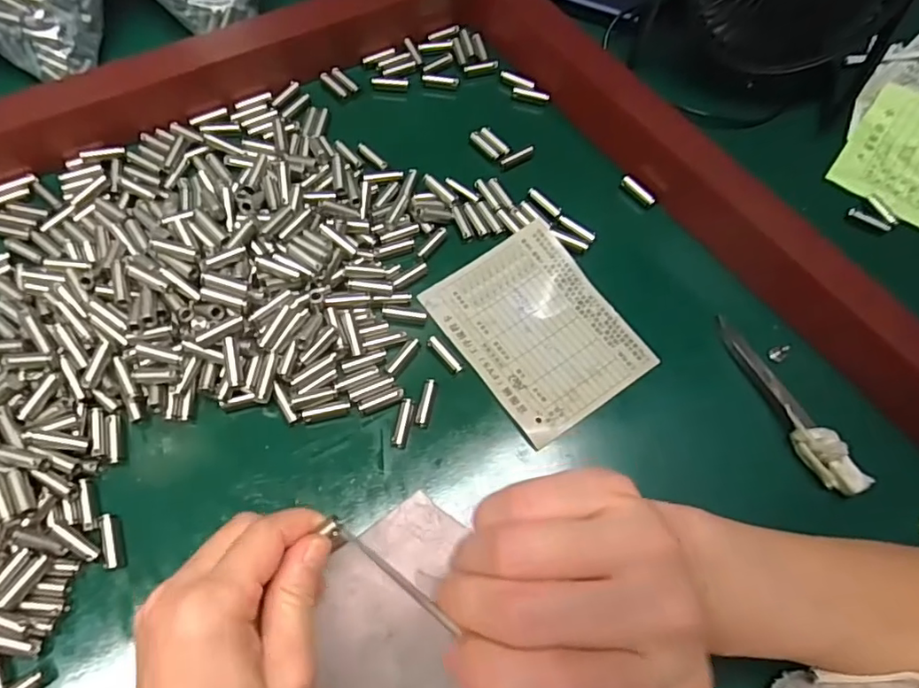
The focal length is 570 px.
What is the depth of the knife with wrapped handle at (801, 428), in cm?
29.8
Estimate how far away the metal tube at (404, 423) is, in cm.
29.2
